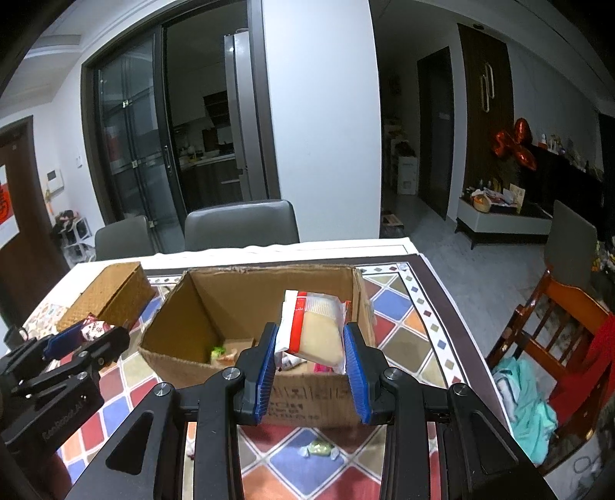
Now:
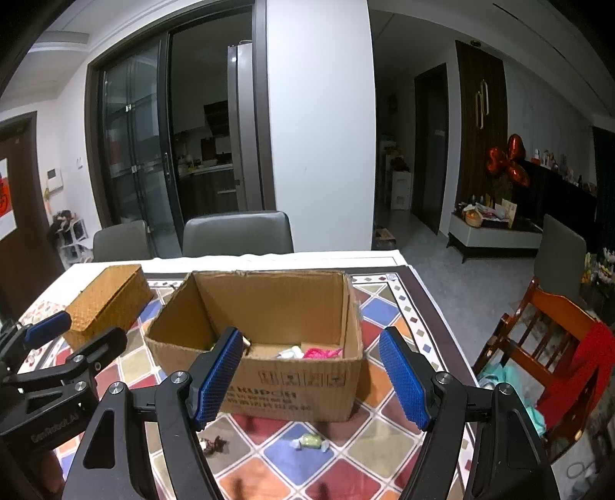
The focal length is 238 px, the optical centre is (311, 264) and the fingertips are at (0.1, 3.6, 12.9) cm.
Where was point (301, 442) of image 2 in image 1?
[309, 450]
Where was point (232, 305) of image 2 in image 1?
[233, 303]
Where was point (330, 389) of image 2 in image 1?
[339, 399]
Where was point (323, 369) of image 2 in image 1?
[332, 384]
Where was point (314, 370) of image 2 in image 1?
[321, 384]
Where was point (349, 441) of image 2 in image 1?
[360, 448]
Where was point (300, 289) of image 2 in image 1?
[305, 284]
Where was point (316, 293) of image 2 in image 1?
[323, 288]
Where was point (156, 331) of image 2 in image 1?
[149, 338]
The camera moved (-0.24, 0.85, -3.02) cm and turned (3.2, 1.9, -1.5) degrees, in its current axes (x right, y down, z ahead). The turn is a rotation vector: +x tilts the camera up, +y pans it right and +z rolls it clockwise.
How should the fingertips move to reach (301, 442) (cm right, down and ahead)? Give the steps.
Match in image 1: (309, 450)
Lens distortion: too large to triangulate
Estimated depth ≈ 23.1 cm
Right of the camera ≈ -1.2 cm
Down from the camera ≈ 21.7 cm
From the fingertips = (right, down, depth) − fingertips = (-1.2, 21.7, 23.1) − (0.1, 3.6, 12.9) = (-1.3, 18.1, 10.2) cm
Between the fingers? no
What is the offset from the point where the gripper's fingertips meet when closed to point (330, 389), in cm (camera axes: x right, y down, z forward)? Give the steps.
Match in image 1: (339, 399)
Lens distortion: too large to triangulate
Estimated depth ≈ 20.6 cm
Right of the camera ≈ 1.9 cm
Down from the camera ≈ 12.0 cm
From the fingertips = (right, down, depth) − fingertips = (1.9, 12.0, 20.6) − (0.1, 3.6, 12.9) = (1.8, 8.4, 7.7) cm
Between the fingers? no
